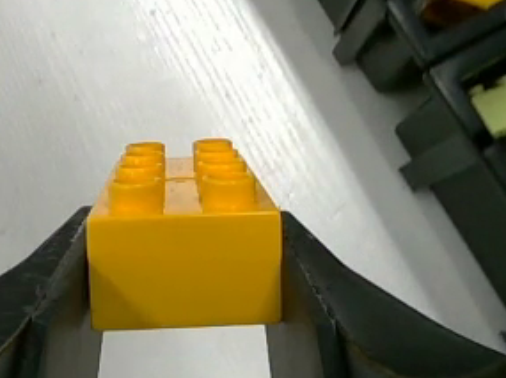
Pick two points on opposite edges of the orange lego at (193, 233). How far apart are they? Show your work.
Real size ~ 3.2 cm
Edges: (87, 238), (282, 229)
Size in the image = sqrt((282 - 87)**2 + (238 - 229)**2) = 195 px
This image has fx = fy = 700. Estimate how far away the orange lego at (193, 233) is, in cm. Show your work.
Distance from the camera = focal length * real size / size in the image = 700 * 3.2 / 195 = 11.5 cm
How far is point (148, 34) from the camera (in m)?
0.361
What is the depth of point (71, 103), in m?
0.349
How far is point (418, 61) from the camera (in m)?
0.282
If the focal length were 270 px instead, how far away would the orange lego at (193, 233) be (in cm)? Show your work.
Distance from the camera = focal length * real size / size in the image = 270 * 3.2 / 195 = 4.4 cm
